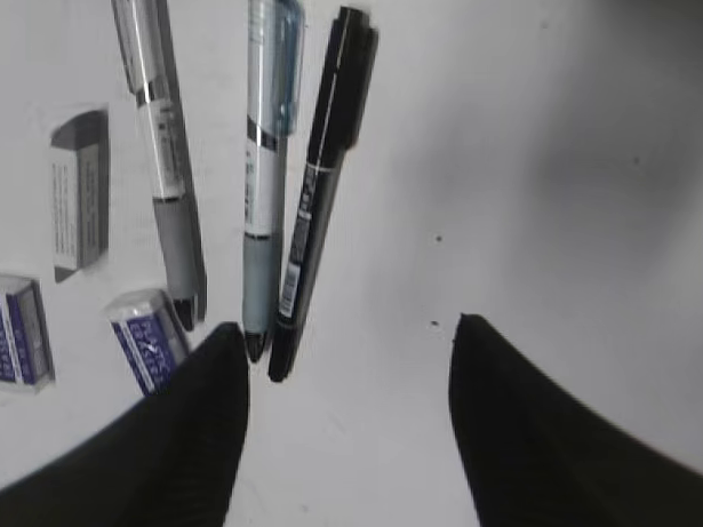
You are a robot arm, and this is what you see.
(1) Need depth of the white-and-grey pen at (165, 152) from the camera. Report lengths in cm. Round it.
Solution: It's roughly 19 cm from the lens.
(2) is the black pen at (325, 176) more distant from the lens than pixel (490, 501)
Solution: Yes.
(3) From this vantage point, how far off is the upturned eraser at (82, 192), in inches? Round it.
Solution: It's about 8 in away.
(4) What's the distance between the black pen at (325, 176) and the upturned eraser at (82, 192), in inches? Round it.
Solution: Somewhere around 3 in.
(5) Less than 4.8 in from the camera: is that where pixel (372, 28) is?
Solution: No.
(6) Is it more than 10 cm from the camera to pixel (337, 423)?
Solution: Yes.
